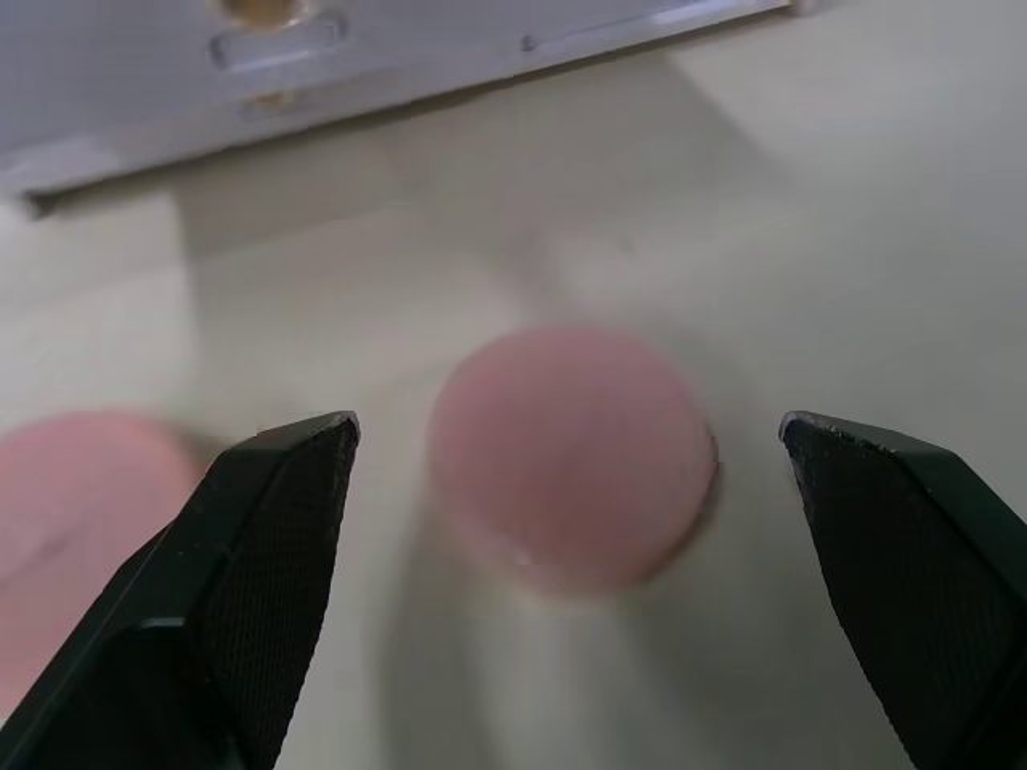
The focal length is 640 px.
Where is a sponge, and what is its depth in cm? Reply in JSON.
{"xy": [573, 453], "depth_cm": 12.3}
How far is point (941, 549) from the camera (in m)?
0.064
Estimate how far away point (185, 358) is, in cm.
15.2
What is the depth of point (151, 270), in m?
0.172
